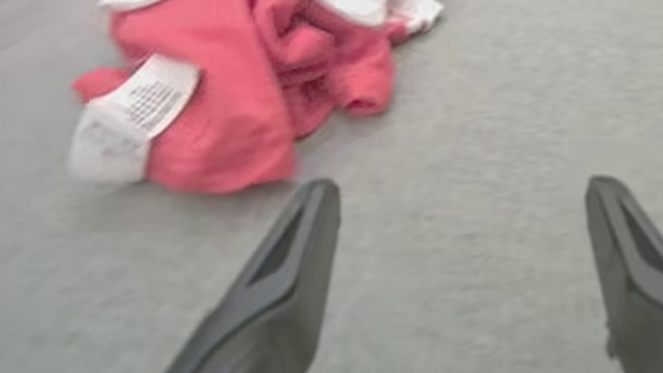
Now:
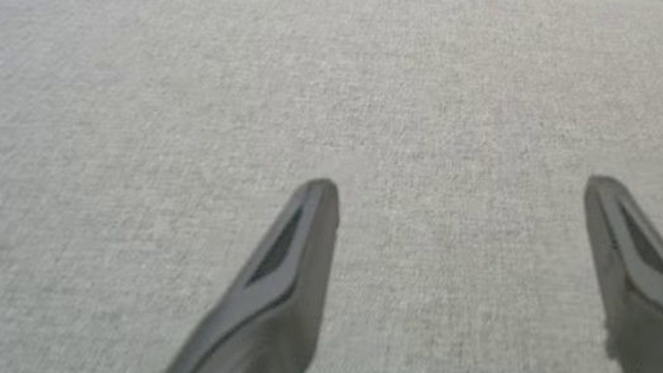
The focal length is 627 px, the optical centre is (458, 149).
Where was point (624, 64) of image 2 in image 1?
out of view
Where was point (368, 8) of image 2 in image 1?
[617, 3]
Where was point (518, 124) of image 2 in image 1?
out of view
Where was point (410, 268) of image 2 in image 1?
out of view
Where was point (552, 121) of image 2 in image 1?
out of view
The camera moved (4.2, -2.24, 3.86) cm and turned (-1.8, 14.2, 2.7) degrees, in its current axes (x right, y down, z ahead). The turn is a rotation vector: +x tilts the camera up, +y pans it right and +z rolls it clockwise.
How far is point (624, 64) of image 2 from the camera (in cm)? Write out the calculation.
Match in image 1: out of view, so can't triangulate
Depth ≈ 28.4 cm
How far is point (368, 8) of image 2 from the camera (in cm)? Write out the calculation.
Match in image 1: (617, 3)
Lens distortion: small
Corrected for the turn = (617, 3) rotated by (1.8, -14.2, -2.7) degrees = (452, -17)
Parallax in x = 452 − 368 = 84 px
Pixels from centre = 452 − 458 = -6 px
Depth = (focal length × move right − pixels from centre × move ahead) / parallax = (627 × 4.2 − (-6) × 3.86) / 84 = (2633.4 − (-23.16)) / 84 = 2656.56 / 84 = 31.6 cm
